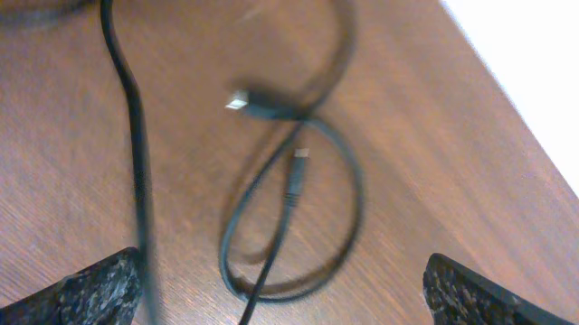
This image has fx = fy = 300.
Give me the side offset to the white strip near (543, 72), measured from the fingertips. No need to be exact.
right by 23 centimeters

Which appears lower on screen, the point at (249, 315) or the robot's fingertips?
the point at (249, 315)

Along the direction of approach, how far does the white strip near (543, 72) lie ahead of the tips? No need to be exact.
about 20 centimeters

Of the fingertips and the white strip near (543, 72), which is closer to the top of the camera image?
the white strip near (543, 72)

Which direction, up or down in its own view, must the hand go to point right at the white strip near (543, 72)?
up

